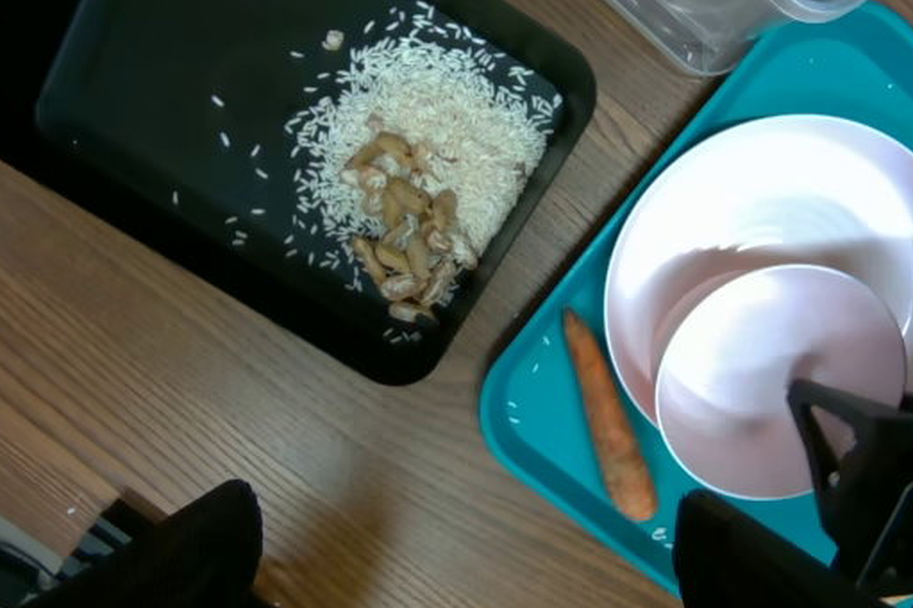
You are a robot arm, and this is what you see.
In the pointing direction, the distance still to close between the jaws and the black tray at (84, 156) is 249 millimetres.
For the TCP to aim directly at the black tray at (84, 156), the required in-plane correction is 212 millimetres left and 8 millimetres up.
To be level with the bowl at (795, 322), the gripper must still advance 202 millimetres.
The left/right gap between the gripper fingers and the carrot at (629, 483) measures 87 millimetres right.
The planar move that aligns the end effector with the teal tray at (854, 70) is 199 millimetres right and 51 millimetres up.
Taken left-right from the claw, the bowl at (795, 322) is located 173 millimetres right.
The teal tray at (854, 70) lies ahead of the gripper tips, along the gripper axis, by 251 millimetres.
